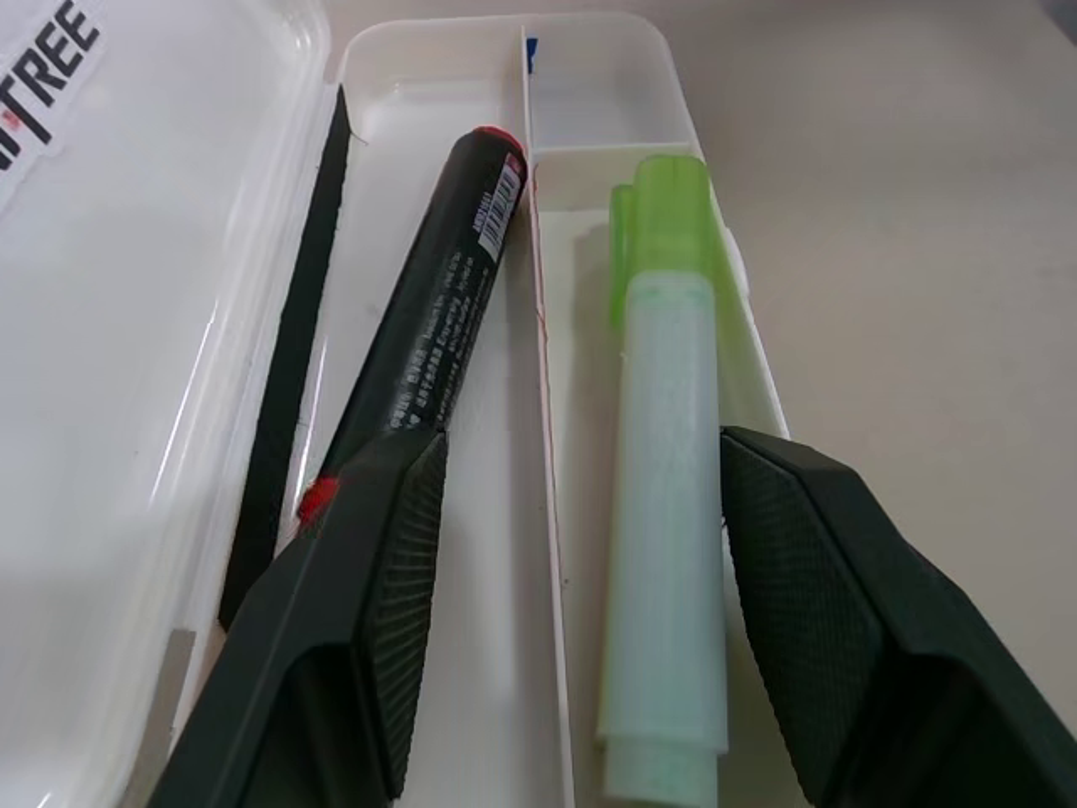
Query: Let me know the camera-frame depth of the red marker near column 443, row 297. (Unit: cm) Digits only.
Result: 12.1
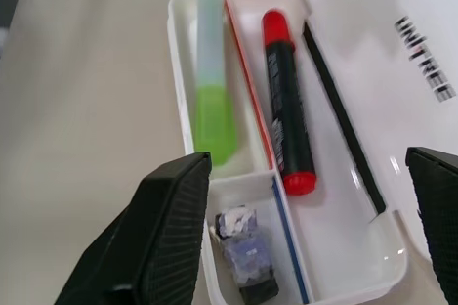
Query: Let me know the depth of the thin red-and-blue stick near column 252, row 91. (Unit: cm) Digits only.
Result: 21.4
